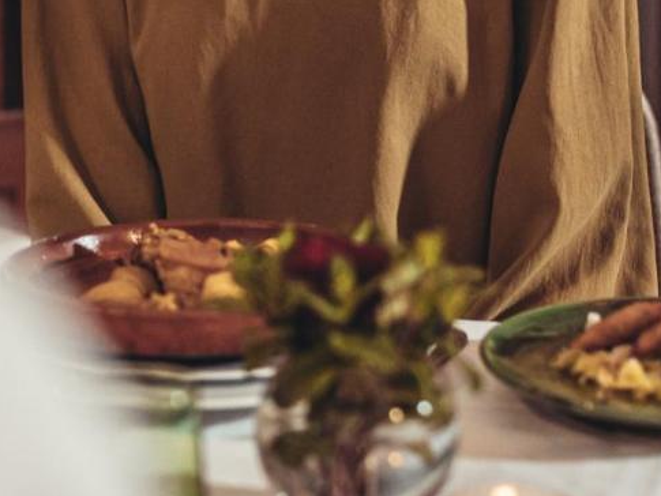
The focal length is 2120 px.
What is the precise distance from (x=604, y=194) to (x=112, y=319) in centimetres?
61

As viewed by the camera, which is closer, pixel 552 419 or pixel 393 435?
pixel 393 435

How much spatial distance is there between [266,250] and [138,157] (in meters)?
0.55

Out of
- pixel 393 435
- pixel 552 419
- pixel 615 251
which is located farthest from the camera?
pixel 615 251

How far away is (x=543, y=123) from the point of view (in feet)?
5.72

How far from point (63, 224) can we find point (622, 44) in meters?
0.51

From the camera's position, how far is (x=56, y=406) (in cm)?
31

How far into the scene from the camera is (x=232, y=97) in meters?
1.86

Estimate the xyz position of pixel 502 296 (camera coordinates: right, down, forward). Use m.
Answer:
(0.14, 0.04, 1.71)

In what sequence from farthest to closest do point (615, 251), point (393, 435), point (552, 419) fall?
1. point (615, 251)
2. point (552, 419)
3. point (393, 435)

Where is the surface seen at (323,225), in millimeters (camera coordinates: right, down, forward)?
(-6, -20, 1865)

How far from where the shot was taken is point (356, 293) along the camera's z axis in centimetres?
106

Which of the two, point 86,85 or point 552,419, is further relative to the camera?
point 86,85

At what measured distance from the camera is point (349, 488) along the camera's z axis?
3.52 ft

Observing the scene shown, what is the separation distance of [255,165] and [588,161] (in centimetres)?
30

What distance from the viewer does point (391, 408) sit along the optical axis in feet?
3.51

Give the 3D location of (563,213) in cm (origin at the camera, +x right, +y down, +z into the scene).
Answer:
(19, -3, 173)

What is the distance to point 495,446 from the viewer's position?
4.09 ft

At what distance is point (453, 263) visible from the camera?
1.84 m

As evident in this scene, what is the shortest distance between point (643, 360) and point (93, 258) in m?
0.38

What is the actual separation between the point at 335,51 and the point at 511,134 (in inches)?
7.1

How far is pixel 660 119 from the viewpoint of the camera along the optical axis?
360 cm

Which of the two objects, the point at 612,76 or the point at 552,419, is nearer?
the point at 552,419
